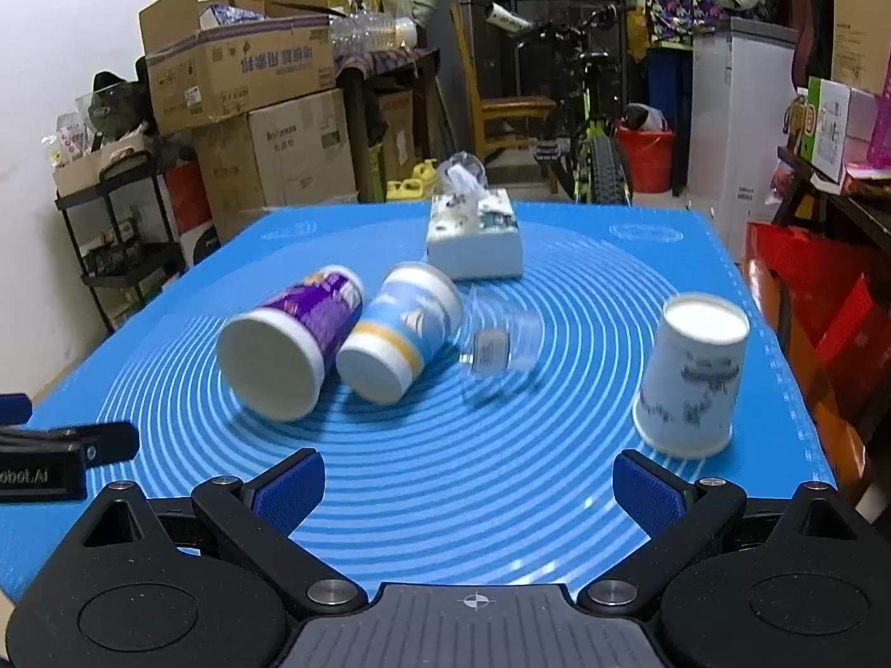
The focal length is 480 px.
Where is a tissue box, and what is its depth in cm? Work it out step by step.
Location: (464, 249)
Opposite edges: (426, 236), (518, 232)
Apparent span = sqrt((518 - 426)^2 + (236 - 232)^2) = 92 px
Actual span: about 8.6 cm
Distance = focal length * actual span / apparent span = 480 * 8.6 / 92 = 44.9 cm
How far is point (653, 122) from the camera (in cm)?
188.6
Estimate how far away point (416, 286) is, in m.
0.330
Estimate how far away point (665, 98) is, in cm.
190.3
